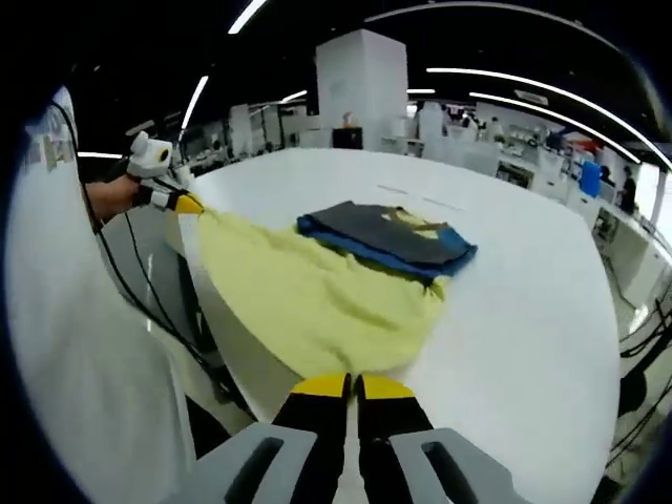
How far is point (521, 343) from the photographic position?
7.56 inches

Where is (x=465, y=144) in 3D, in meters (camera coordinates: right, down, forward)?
(0.637, -0.666, 0.932)

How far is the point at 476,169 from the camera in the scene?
3.074 ft

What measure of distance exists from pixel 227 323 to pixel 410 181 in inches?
26.98

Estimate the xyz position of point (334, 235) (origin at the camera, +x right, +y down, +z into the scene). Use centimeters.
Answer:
(-2.1, -5.7, 38.4)

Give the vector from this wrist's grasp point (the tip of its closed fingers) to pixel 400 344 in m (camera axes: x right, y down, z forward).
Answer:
(0.041, 0.019, 0.075)

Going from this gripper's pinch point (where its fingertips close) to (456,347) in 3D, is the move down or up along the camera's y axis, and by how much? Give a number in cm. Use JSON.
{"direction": "down", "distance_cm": 2.8}

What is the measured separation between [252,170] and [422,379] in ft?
4.248

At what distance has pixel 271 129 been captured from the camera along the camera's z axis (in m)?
4.630

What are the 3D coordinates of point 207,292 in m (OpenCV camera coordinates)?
(-0.221, 0.038, 0.303)

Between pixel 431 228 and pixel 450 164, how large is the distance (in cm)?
89.1

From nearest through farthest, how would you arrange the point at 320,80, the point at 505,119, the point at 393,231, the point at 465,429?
the point at 465,429, the point at 393,231, the point at 320,80, the point at 505,119

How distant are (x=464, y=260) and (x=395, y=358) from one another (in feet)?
0.691

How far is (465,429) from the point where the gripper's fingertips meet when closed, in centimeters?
12.4

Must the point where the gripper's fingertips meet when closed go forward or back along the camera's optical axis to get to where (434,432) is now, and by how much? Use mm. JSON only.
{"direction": "back", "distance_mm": 73}

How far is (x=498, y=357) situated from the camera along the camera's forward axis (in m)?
0.186

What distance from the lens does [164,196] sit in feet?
0.841

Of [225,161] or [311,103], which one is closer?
[311,103]

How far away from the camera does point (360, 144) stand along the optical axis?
8.804ft

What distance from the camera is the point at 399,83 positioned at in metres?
2.450

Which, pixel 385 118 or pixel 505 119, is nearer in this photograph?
pixel 385 118

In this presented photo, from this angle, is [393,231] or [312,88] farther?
[312,88]

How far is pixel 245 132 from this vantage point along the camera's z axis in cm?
447.1

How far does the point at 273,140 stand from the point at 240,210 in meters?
5.485

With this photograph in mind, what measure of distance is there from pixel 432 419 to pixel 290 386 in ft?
0.435

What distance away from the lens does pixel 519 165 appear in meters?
1.550

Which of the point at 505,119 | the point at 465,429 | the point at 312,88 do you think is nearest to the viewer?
the point at 465,429
